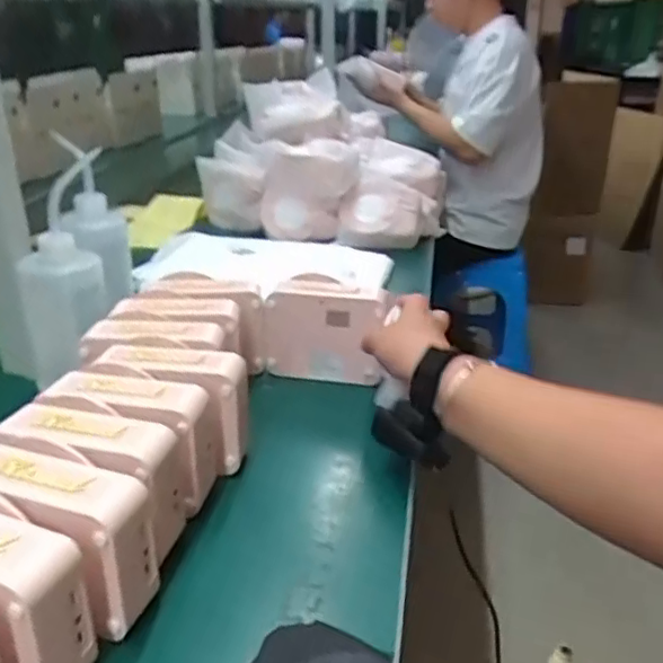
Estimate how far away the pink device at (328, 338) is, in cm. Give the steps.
Endpoints: (264, 302), (394, 301)
Real size ≈ 13.7 cm
Size in the image = √((394 - 264)² + (302 - 301)²) = 130 px
Focal length ≈ 680 px
Distance = focal length · real size / size in the image = 680 · 13.7 / 130 = 71.7 cm
